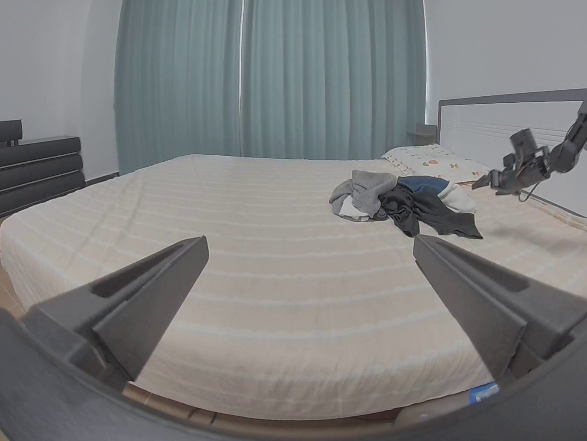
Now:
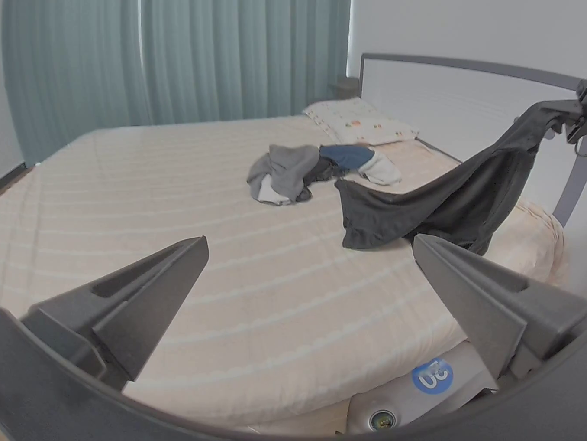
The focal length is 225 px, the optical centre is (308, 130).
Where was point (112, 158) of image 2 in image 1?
[209, 174]
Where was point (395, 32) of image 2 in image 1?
[468, 76]
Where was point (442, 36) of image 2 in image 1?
[511, 74]
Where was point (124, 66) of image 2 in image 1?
[224, 105]
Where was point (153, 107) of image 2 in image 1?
[245, 143]
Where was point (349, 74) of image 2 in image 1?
[427, 122]
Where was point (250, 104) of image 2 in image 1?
[333, 148]
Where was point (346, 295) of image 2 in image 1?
[414, 291]
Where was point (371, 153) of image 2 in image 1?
[445, 183]
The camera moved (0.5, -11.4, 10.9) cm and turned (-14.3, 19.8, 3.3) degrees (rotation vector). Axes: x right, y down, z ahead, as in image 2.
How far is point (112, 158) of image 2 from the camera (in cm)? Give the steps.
Same point in image 1: (209, 174)
Lens distortion: too large to triangulate
Depth by eye: about 85.8 cm
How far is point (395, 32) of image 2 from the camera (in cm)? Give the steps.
Same point in image 1: (468, 76)
Lens distortion: too large to triangulate
Depth by eye: about 124.7 cm
